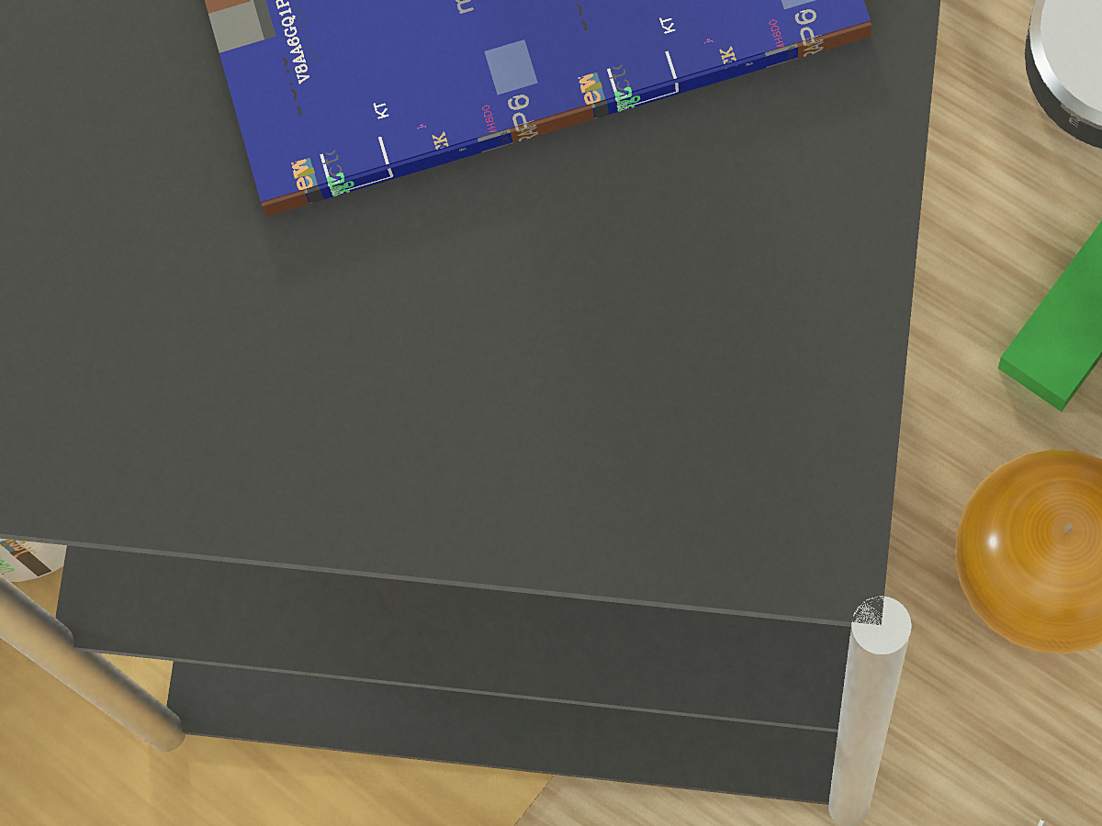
The point at (692, 658) has a depth from the camera of 102.9 centimeters.
The point at (215, 400) lies at roughly 85.7 centimeters from the camera.
The nearer to the camera, of the point at (985, 280) and the point at (580, 600), is the point at (580, 600).
